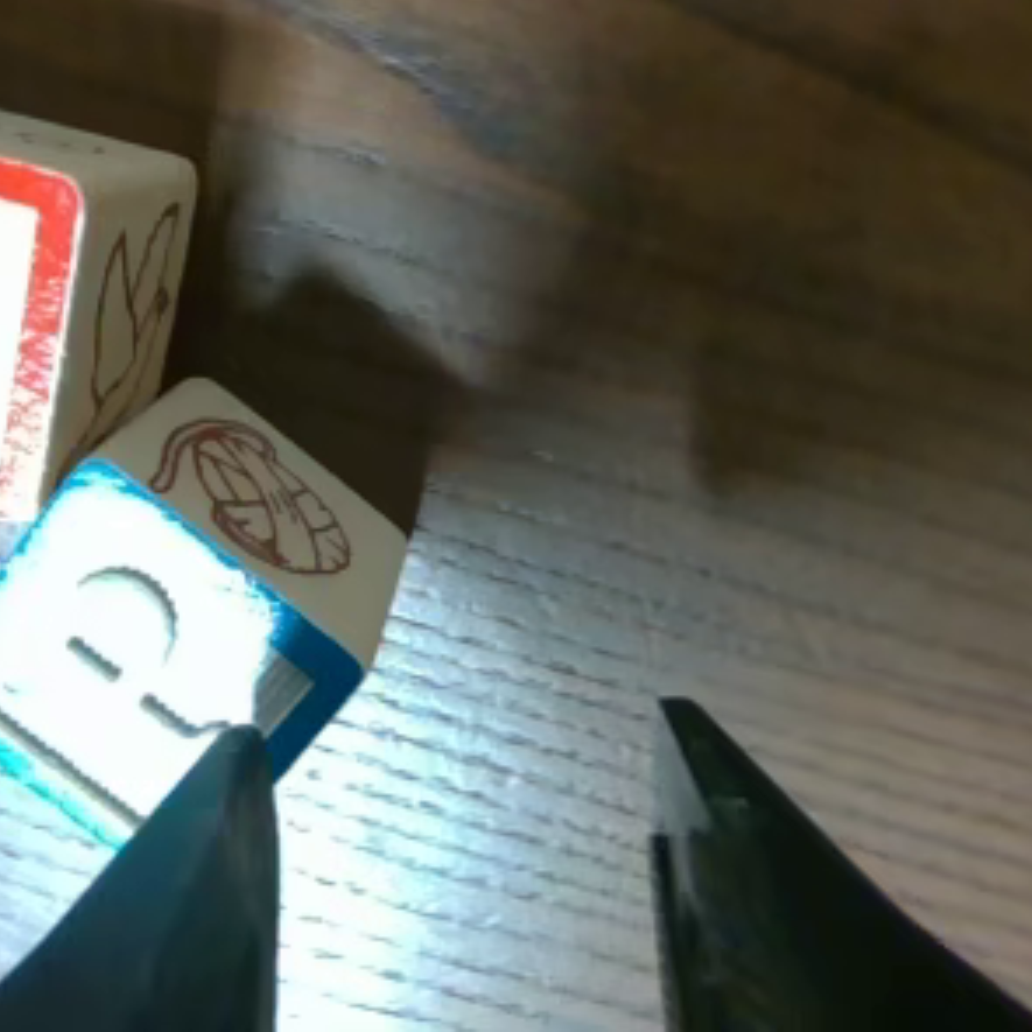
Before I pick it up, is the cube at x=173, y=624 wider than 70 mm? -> no
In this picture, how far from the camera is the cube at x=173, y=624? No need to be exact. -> It's 95 mm away.
